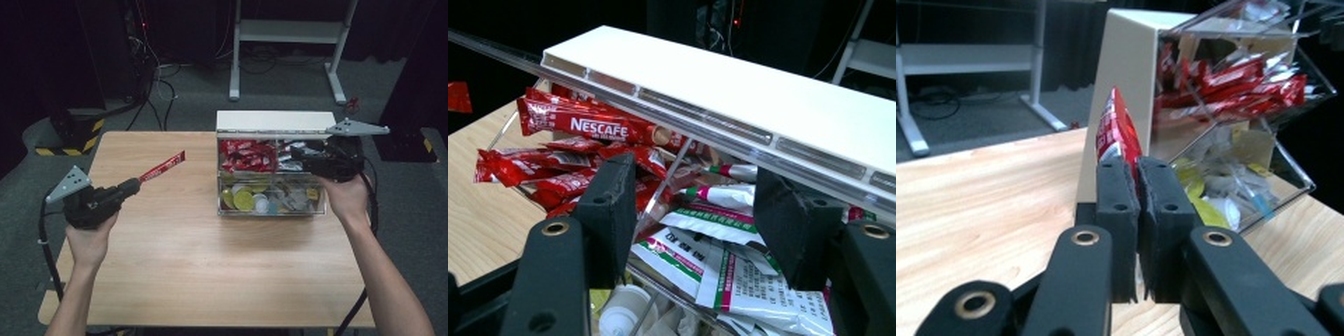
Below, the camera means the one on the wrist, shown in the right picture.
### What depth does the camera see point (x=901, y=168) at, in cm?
43.3 cm

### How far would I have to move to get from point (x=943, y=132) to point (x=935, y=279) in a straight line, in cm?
153.7 cm

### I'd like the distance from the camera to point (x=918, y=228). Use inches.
14.1 in

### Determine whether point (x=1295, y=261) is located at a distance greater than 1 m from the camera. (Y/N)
N

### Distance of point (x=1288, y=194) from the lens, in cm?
46.0 cm

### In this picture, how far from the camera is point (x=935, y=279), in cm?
31.4 cm

